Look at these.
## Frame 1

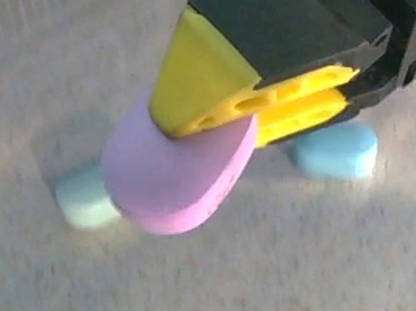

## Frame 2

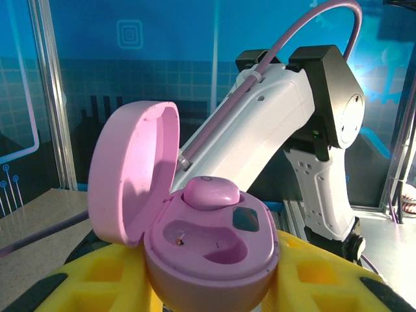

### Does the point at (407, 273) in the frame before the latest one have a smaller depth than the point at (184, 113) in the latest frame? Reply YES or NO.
YES

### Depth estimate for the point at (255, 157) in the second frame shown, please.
0.205 m

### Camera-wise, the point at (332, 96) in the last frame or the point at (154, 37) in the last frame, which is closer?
The point at (332, 96) in the last frame

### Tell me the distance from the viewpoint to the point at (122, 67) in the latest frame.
0.742 m

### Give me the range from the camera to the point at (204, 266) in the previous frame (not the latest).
0.373 m

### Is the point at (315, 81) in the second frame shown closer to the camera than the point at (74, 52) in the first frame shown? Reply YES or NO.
YES

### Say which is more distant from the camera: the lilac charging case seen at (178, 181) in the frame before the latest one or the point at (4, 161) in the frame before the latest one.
The point at (4, 161) in the frame before the latest one

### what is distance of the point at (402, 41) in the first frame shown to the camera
0.193 m

